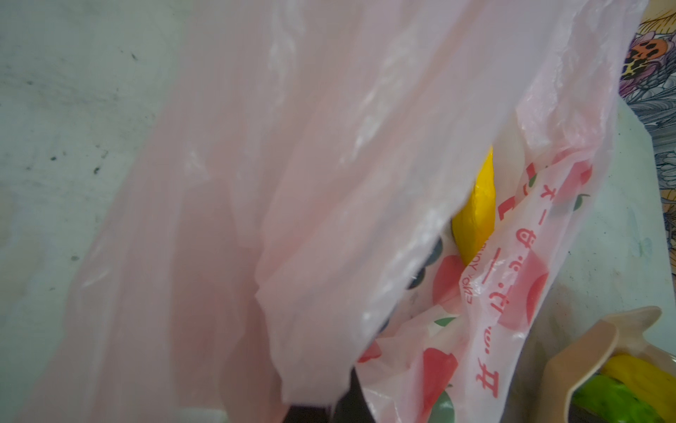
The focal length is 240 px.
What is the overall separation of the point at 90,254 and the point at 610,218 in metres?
0.594

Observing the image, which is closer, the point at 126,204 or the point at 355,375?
the point at 355,375

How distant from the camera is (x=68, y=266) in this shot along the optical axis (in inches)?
3.82

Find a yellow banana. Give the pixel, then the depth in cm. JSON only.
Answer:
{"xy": [475, 216], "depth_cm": 15.7}

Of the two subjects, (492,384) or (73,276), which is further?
(492,384)

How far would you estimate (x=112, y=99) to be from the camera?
0.365 ft

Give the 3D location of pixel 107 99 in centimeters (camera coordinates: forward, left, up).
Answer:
(11.0, 10.3, 4.5)

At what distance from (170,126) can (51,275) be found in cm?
7.5

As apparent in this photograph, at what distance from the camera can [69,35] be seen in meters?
0.108

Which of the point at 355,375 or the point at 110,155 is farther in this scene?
the point at 110,155

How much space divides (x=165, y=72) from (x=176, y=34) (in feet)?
0.073

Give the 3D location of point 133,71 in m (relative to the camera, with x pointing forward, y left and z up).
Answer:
(0.117, 0.096, 0.061)

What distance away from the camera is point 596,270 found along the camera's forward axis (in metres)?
0.316

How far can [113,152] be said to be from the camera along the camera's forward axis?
109 mm

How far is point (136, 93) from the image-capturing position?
0.116 meters

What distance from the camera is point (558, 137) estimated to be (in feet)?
0.582

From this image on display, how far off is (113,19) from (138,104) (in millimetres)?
41

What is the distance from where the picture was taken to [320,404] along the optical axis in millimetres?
64
